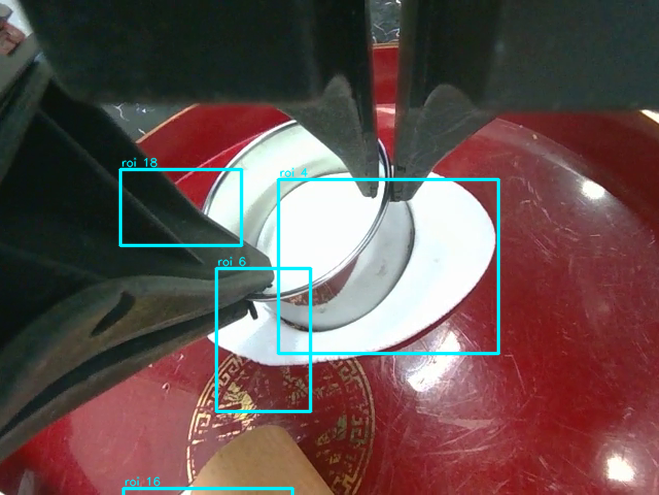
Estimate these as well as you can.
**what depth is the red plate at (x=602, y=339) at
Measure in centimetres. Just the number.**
11.8

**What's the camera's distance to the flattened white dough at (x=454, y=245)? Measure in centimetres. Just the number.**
15.2

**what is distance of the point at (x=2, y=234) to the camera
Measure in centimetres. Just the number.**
8.3

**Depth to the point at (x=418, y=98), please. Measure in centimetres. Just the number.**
6.6

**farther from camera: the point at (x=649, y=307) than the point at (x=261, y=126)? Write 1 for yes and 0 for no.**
0

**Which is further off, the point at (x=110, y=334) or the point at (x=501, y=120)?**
point at (x=501, y=120)

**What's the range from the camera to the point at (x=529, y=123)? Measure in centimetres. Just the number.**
15.8

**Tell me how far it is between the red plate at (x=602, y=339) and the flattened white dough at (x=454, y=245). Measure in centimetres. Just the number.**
5.5

